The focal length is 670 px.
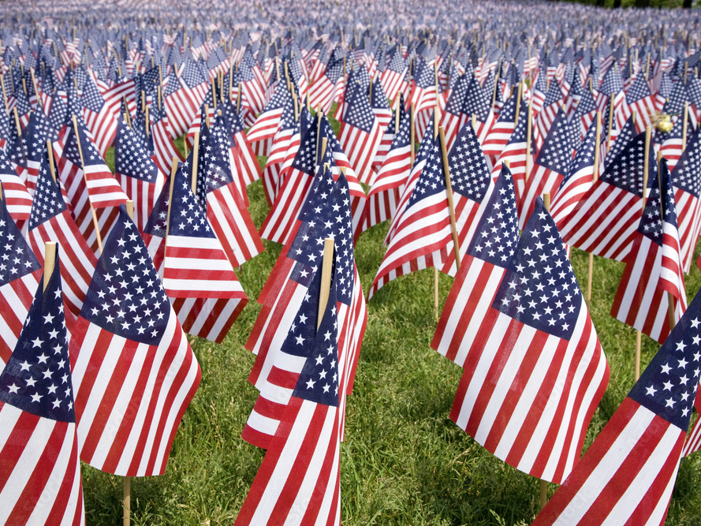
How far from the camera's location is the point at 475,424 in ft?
13.2

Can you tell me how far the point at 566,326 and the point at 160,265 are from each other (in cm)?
338

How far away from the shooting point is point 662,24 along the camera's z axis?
32.8m

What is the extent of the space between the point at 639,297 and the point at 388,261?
2068 millimetres

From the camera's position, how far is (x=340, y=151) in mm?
7449

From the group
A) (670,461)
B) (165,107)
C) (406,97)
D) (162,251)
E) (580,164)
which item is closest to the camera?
(670,461)

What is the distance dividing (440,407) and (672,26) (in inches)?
1338

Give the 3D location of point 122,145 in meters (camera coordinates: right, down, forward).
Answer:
(-2.54, -1.31, 7.41)

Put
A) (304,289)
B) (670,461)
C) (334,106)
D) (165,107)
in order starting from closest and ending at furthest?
1. (670,461)
2. (304,289)
3. (165,107)
4. (334,106)

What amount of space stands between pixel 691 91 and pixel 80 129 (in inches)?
394

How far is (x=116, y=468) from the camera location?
3.67m

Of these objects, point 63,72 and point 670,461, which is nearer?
point 670,461

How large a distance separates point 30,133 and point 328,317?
249 inches

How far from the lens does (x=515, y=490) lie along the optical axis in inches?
181

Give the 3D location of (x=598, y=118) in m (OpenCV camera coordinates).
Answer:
(2.60, -1.51, 7.00)

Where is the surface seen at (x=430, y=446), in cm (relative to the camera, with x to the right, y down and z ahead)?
(61, 139, 504)

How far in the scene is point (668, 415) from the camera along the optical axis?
9.99 feet

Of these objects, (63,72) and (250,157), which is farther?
(63,72)

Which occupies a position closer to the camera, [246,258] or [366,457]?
[366,457]

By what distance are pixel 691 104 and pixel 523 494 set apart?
363 inches

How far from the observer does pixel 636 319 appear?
518 centimetres

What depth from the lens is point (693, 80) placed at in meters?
11.6

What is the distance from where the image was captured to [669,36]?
28822 millimetres
